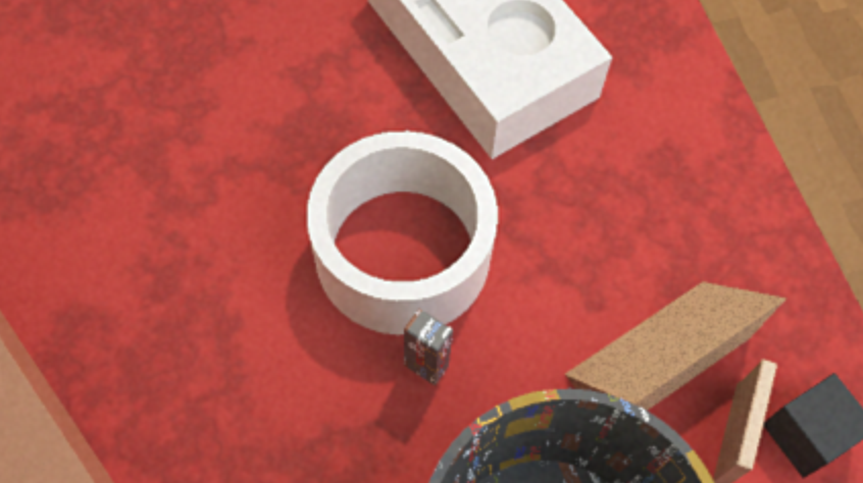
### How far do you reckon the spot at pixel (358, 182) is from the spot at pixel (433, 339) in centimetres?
11

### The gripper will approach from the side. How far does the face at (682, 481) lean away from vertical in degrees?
1

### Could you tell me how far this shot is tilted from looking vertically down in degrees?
26

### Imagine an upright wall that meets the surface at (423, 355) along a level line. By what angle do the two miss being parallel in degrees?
0

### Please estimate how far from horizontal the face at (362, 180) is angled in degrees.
90

